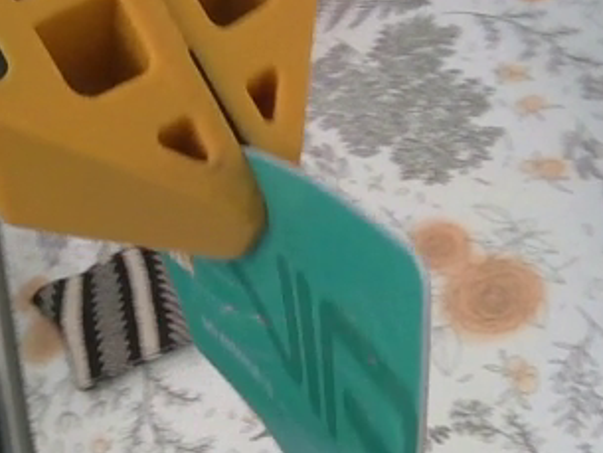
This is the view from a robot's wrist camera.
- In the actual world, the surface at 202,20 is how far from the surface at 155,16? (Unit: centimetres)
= 0.6
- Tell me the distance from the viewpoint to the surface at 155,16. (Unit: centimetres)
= 9.1
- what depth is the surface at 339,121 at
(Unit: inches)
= 19.4
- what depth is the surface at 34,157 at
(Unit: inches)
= 3.5
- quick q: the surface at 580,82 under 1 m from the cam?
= Yep.
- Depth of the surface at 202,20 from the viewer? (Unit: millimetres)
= 95
